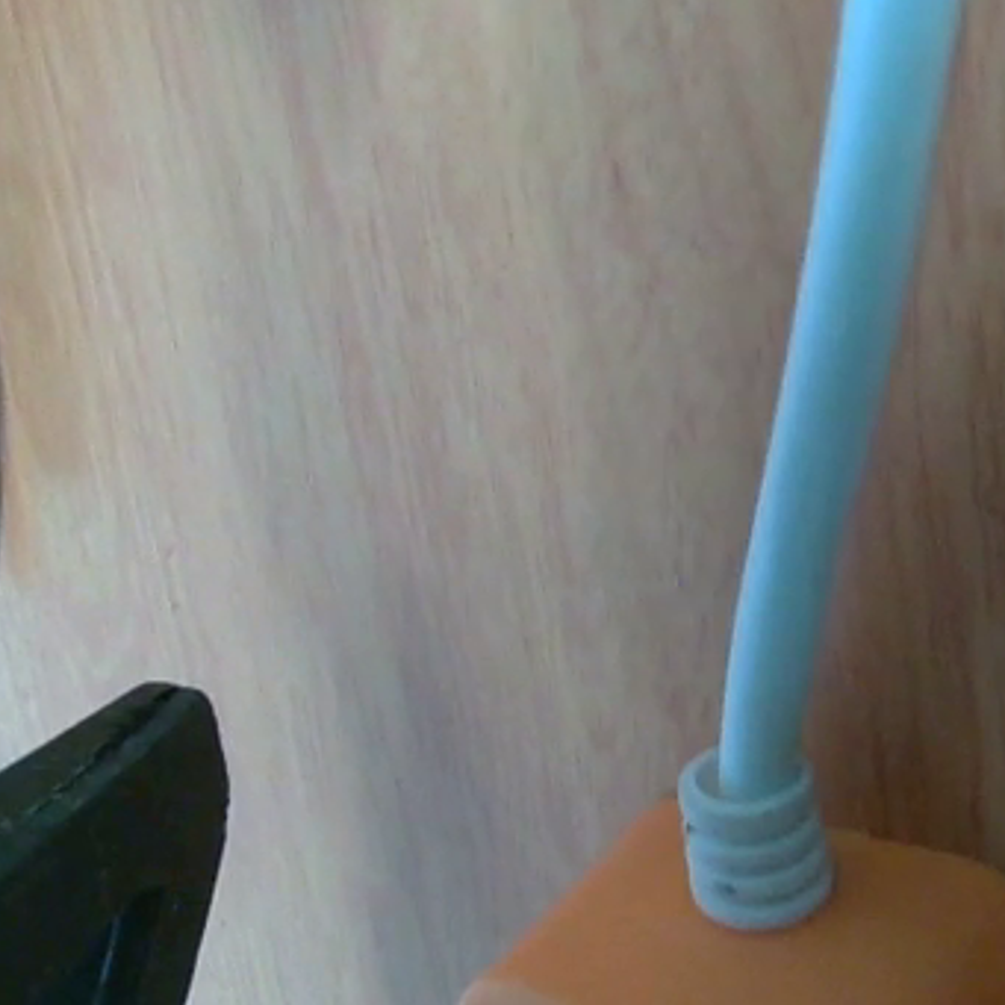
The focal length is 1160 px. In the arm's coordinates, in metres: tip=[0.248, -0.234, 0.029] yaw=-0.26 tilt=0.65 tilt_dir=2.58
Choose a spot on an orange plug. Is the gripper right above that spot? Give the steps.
Orange plug: pixel (779, 971)
Spot straight below the gripper: (703, 690)
Error right in the image ≈ 0.014 m
Error up in the image ≈ -0.017 m
Image right, in the arm's axes = (cos(yaw), sin(yaw)) = (cos(-0.26), sin(-0.26)) = (0.966, -0.257)
Image up, in the arm's axes = (-sin(yaw), cos(yaw)) = (0.257, 0.966)
Move = error right × image right + error up × image up = 0.014 × (0.966, -0.257) + (-0.017) × (0.257, 0.966) = (0.009, -0.020) m
Goal = tip + move = (0.248, -0.234) + (0.009, -0.020) = (0.257, -0.254) m
Length of the move = √(0.009² + (-0.020)²) = 0.022 m
Lined up (within 0.02 m)? 0.022 ≥ 0.02, so no
